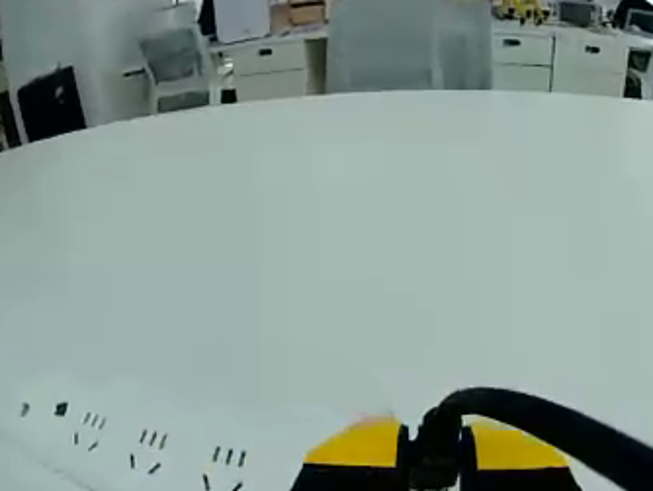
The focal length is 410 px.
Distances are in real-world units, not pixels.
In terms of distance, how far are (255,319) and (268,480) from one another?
4.10 inches

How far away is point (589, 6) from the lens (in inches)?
105.34

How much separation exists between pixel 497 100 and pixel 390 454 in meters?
0.610

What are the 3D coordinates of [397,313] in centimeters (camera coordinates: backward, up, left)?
(-22.9, -3.9, -3.9)

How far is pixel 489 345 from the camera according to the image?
0.197m

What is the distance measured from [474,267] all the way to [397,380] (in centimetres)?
10.1

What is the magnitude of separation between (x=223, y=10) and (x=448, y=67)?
1.412 metres

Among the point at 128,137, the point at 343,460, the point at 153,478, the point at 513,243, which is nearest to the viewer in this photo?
the point at 343,460

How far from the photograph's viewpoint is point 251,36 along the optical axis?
1944 millimetres

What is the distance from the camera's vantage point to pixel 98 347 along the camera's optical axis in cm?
24.0

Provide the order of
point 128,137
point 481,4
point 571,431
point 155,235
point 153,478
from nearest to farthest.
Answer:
point 571,431 → point 153,478 → point 155,235 → point 128,137 → point 481,4

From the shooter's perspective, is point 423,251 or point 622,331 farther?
point 423,251

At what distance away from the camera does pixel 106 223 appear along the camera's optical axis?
1.276 feet

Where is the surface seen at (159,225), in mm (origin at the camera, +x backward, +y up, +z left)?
(-366, 16, 158)

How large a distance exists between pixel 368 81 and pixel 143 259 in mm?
944

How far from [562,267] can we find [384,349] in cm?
13.1

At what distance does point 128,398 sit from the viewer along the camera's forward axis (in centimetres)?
20.3

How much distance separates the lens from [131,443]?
0.583 feet

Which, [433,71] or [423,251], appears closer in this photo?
[423,251]

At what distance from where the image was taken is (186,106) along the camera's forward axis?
2221 mm

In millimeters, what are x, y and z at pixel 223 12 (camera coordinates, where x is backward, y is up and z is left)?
(-1864, 1166, 600)

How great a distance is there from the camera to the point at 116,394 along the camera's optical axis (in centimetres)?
20.6

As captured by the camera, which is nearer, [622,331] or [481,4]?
[622,331]
